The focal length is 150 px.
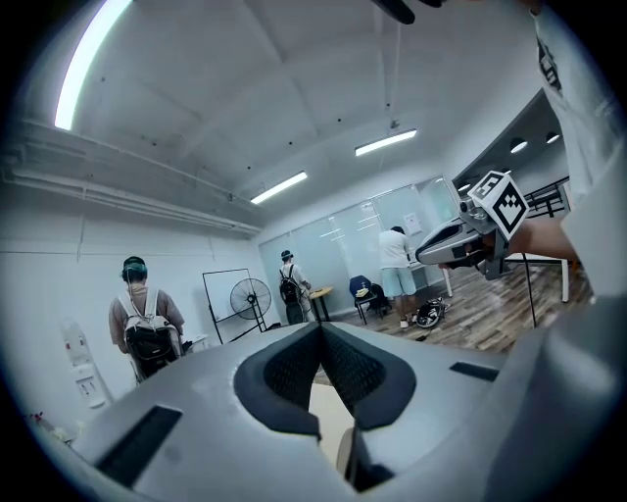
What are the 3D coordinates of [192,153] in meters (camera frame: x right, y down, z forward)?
(-2.147, -1.683, 1.844)

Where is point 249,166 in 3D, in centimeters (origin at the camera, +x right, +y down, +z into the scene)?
(-142.2, -178.9, 274.5)

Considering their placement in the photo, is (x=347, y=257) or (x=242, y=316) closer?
(x=242, y=316)

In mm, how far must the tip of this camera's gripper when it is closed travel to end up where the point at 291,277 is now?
2399

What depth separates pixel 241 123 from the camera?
70.32 inches

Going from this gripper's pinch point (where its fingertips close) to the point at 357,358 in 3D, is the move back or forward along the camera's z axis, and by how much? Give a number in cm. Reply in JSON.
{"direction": "back", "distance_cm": 5.4}

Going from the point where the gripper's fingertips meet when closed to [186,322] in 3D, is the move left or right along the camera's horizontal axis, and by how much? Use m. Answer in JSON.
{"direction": "left", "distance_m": 2.089}

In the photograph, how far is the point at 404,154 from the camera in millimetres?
3027

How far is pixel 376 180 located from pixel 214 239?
157.20 inches

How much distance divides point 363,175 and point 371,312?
3.13 metres

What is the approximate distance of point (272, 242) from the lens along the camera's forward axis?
389.7 cm

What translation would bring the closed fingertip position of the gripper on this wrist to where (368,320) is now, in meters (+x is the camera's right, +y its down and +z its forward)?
(0.960, 1.236, 2.384)

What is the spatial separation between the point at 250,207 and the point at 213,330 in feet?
9.90

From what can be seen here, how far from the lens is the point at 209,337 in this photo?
79.90 inches

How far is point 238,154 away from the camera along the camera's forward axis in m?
2.35

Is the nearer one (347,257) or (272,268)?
(347,257)

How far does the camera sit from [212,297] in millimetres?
2215

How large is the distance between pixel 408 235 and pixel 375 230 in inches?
29.21

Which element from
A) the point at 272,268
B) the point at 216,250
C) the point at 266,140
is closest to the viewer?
the point at 266,140

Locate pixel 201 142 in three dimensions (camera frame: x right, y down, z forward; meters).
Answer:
(-1.904, -1.786, 1.757)

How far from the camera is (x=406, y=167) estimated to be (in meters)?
3.03

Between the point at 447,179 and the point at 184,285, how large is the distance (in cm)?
597.1

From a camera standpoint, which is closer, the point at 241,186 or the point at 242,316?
the point at 242,316

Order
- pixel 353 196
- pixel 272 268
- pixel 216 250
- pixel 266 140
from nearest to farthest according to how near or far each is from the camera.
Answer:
pixel 266 140 → pixel 216 250 → pixel 353 196 → pixel 272 268

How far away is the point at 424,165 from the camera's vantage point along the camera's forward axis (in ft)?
9.48

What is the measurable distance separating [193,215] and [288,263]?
1887 mm

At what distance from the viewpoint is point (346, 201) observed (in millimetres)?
3402
